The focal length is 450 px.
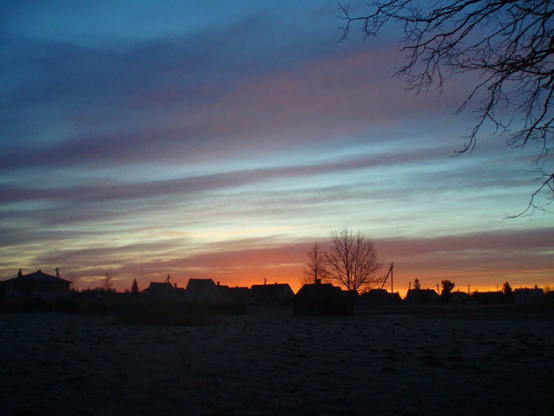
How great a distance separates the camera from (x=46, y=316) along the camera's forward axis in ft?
105

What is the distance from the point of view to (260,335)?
53.7ft

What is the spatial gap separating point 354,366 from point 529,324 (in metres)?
22.9

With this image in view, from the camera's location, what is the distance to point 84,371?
8.73m

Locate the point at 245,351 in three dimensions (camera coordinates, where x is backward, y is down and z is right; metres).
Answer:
(-11.71, 3.71, -0.81)

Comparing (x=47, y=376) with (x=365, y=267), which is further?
(x=365, y=267)

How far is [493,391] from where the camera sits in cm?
742

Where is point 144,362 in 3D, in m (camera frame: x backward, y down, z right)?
(-9.75, 3.33, -2.85)

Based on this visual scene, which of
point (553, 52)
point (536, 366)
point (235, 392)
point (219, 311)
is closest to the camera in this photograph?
point (553, 52)

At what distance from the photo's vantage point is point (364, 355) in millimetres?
11234

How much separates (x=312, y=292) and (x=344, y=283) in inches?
277

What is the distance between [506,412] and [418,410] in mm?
1194

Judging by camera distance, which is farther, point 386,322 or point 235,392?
point 386,322

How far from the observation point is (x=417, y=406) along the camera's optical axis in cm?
677

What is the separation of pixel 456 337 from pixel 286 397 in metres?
10.8

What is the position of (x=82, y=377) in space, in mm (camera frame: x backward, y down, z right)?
(-8203, 3061, -3526)

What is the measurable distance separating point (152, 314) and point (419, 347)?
16808 mm

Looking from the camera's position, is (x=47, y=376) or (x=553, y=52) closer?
(x=553, y=52)

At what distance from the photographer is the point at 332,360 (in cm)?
1054

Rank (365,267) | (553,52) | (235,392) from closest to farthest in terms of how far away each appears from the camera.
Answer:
(553,52) < (235,392) < (365,267)

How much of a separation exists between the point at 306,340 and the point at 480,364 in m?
6.17

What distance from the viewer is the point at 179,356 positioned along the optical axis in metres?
10.7

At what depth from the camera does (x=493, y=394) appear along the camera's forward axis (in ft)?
23.8
